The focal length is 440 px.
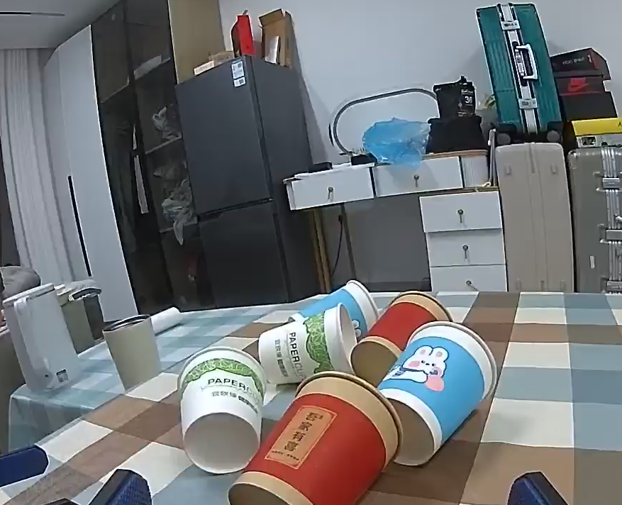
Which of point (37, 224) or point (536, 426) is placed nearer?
point (536, 426)

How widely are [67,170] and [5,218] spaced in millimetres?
1117

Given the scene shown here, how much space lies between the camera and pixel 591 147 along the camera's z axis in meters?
1.563

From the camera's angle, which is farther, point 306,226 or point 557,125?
point 306,226

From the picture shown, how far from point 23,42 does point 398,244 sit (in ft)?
11.435

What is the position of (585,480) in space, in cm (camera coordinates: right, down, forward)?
(16.0, 12.2, 18.8)

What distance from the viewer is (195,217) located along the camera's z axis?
8.848ft

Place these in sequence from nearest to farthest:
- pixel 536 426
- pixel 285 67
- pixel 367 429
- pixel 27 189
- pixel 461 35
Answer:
pixel 367 429, pixel 536 426, pixel 461 35, pixel 285 67, pixel 27 189

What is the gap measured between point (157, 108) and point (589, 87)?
8.370ft

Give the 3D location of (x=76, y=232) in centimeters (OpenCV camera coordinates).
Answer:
(-197.9, -26.2, 334.6)

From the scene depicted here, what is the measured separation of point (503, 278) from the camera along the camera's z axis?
178.6 cm

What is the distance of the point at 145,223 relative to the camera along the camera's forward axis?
298.9 cm

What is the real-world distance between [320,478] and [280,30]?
2841 millimetres

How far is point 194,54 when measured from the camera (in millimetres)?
2628

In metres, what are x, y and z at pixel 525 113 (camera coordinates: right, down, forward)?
(0.927, -0.670, 1.722)

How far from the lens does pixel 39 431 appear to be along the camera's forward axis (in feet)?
2.528

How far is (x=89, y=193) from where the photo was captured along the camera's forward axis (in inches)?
127.86

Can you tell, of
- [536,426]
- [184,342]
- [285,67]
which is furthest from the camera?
[285,67]

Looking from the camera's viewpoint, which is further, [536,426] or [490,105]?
[490,105]

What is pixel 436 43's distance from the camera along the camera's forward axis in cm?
225.7

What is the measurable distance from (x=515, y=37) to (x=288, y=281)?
1.691m

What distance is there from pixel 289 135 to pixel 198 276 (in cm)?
105.2

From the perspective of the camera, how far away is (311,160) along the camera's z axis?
2.661 metres
